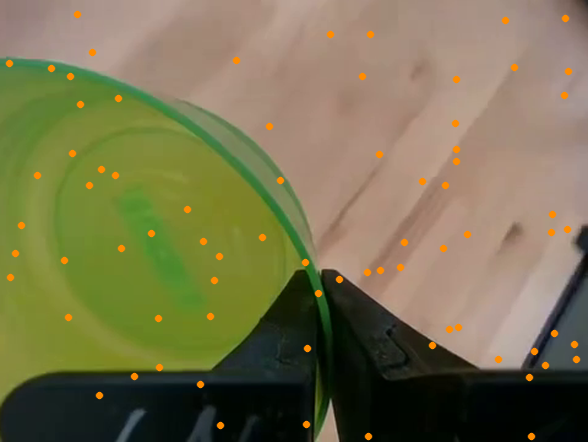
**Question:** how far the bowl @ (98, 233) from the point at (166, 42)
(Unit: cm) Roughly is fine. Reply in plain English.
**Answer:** 19 cm

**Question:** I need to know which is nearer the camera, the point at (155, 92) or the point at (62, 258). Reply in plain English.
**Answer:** The point at (62, 258) is nearer.

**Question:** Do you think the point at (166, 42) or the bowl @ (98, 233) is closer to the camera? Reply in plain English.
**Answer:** That's the bowl @ (98, 233).

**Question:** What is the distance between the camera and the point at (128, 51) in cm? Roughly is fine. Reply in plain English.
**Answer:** 26 cm.

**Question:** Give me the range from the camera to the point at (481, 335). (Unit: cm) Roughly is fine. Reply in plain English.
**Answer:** Depth: 36 cm.

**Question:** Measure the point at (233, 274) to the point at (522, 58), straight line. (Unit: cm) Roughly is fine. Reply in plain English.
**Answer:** I'd say 39 cm.

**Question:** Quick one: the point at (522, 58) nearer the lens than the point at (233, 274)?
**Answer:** No

